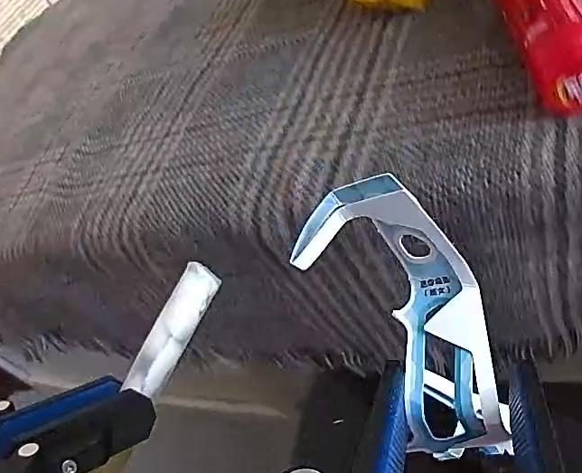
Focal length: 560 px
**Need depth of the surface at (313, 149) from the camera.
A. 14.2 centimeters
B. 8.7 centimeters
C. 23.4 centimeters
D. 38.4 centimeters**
C. 23.4 centimeters

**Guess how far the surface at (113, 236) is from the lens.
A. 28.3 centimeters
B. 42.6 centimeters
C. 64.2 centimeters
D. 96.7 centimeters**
A. 28.3 centimeters

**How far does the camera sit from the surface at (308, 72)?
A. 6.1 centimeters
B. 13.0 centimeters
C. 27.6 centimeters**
C. 27.6 centimeters

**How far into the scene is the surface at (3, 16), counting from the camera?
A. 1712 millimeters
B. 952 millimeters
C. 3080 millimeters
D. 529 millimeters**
B. 952 millimeters

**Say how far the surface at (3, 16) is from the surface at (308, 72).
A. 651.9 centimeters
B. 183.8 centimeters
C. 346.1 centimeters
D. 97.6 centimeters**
D. 97.6 centimeters

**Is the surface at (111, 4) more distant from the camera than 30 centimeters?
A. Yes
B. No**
A. Yes

